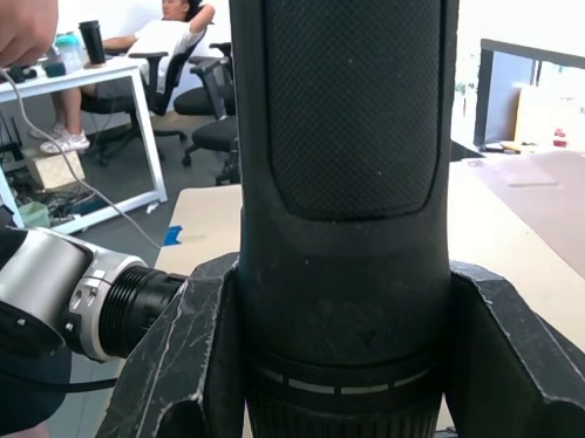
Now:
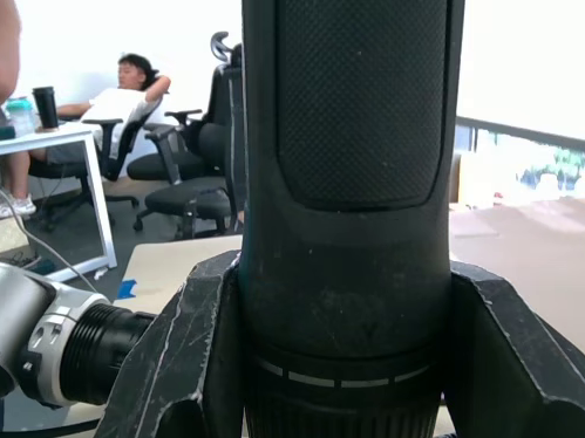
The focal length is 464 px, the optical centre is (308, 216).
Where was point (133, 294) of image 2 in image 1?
[178, 241]
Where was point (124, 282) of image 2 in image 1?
[171, 228]
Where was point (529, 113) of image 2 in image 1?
out of view
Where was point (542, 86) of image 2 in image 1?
out of view
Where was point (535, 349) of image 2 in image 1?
on the gripper
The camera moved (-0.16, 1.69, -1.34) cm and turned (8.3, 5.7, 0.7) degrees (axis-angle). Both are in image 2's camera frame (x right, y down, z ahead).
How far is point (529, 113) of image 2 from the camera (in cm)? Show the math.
Same point in image 1: out of view, so can't triangulate
Depth ≈ 110.1 cm
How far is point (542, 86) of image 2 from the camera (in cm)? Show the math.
Same point in image 1: out of view, so can't triangulate
Depth ≈ 106.3 cm
